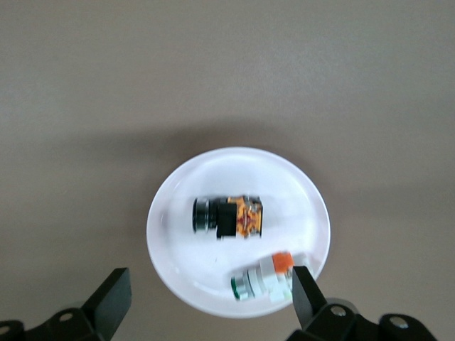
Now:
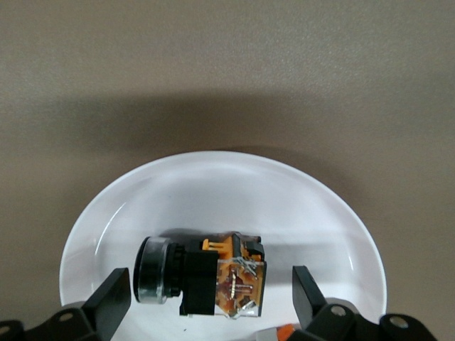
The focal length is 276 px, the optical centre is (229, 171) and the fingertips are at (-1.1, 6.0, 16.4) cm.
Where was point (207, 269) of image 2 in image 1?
[231, 210]
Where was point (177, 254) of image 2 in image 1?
[214, 205]
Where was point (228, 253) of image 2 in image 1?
[242, 203]
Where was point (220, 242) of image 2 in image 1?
[237, 198]
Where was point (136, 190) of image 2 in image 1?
[187, 173]
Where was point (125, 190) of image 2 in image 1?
[182, 172]
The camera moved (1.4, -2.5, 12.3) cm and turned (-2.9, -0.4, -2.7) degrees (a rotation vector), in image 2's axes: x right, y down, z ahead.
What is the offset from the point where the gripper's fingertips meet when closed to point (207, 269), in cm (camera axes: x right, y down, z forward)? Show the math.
Match in image 1: (231, 210)
Lens distortion: small
Corrected for the turn = (231, 210) rotated by (2.9, 0.4, 2.7) degrees = (231, 196)
Shift in y = 196 - 269 = -73 px
Pixels from centre = 196 - 171 = 25 px
Depth = (focal length * move down - pixels from centre * move ahead) / shift = (276 * (-2.5) - 25 * 12.3) / (-73) = (-690 - 307.5) / (-73) = -997.5 / (-73) = 13.7 cm
Right of the camera = (x - centre x) * depth / focal length = (207 - 229) * 13.7 / 276 = -1.1 cm
Down from the camera = (y - centre y) * depth / focal length = (269 - 171) * 13.7 / 276 = 4.9 cm
From the fingertips = (right, down, depth) - fingertips = (-1.1, 4.9, 13.7) - (-1.1, 6.0, 16.4) = (0.0, -1.1, -2.7) cm
If I closed now, would that point be between the fingertips? maybe
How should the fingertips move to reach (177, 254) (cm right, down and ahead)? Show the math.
Match in image 1: (214, 205)
Lens distortion: small
Corrected for the turn = (214, 205) rotated by (2.9, 0.4, 2.7) degrees = (215, 190)
Shift in y = 190 - 254 = -64 px
Pixels from centre = 190 - 171 = 19 px
Depth = (focal length * move down - pixels from centre * move ahead) / shift = (276 * (-2.5) - 19 * 12.3) / (-64) = (-690 - 233.7) / (-64) = -923.7 / (-64) = 14.4 cm
Right of the camera = (x - centre x) * depth / focal length = (177 - 229) * 14.4 / 276 = -2.7 cm
Down from the camera = (y - centre y) * depth / focal length = (254 - 171) * 14.4 / 276 = 4.3 cm
From the fingertips = (right, down, depth) - fingertips = (-2.7, 4.3, 14.4) - (-1.1, 6.0, 16.4) = (-1.6, -1.7, -2.0) cm
If I closed now, would that point be between the fingertips? no
